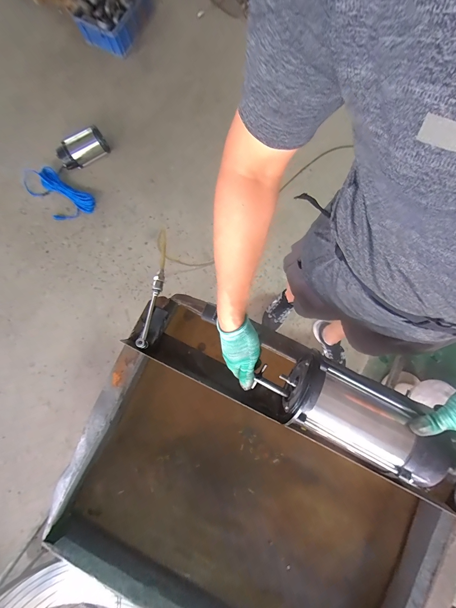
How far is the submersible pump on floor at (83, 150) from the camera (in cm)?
142.6
